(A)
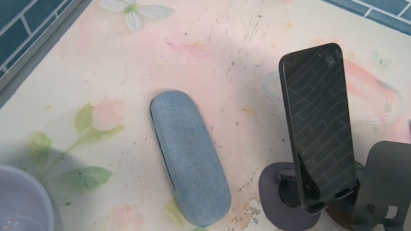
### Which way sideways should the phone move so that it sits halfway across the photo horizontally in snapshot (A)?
Left.

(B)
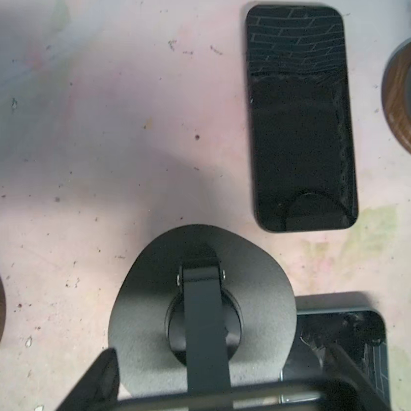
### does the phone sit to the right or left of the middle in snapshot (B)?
Right.

